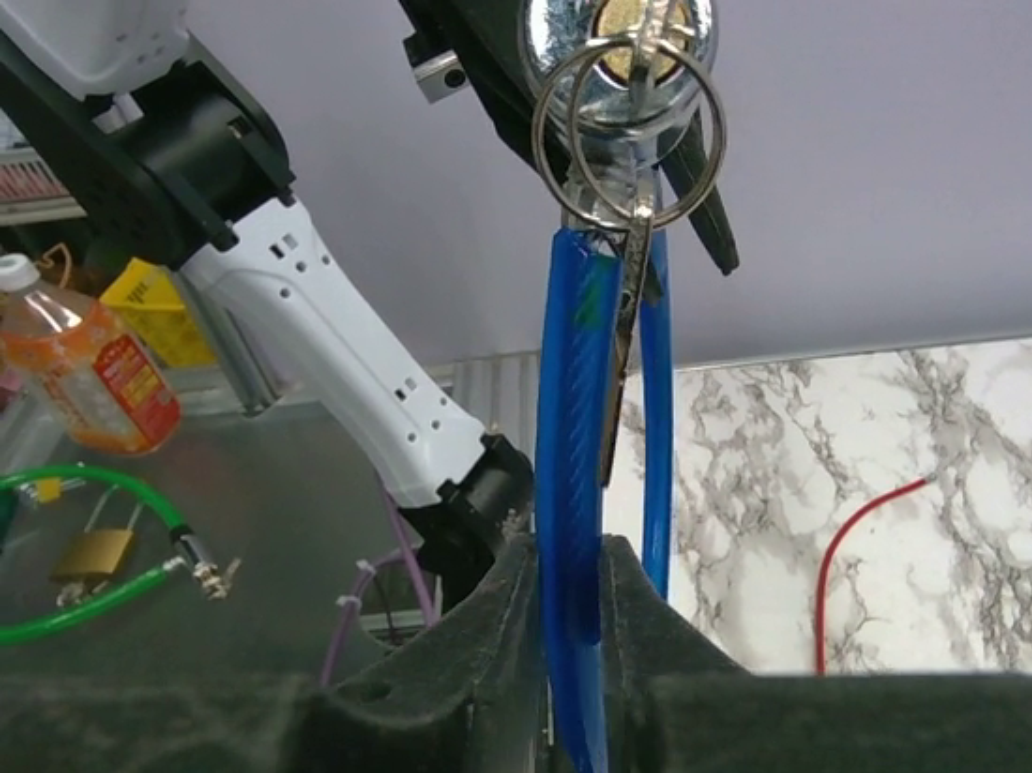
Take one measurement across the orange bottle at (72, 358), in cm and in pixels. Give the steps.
True span ≈ 10.2 cm
Edge pixels: (35, 396), (115, 316)
Span in pixels = sqrt((115 - 35)^2 + (396 - 316)^2) = 113 px
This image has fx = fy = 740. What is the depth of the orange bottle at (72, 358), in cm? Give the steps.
Distance = focal length * true span / span in pixels = 740 * 10.2 / 113 = 66.8 cm
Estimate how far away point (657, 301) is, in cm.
18.5
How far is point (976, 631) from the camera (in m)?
0.537
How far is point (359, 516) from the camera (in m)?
0.655
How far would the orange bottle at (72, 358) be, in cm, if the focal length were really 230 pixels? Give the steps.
Distance = focal length * true span / span in pixels = 230 * 10.2 / 113 = 20.8 cm
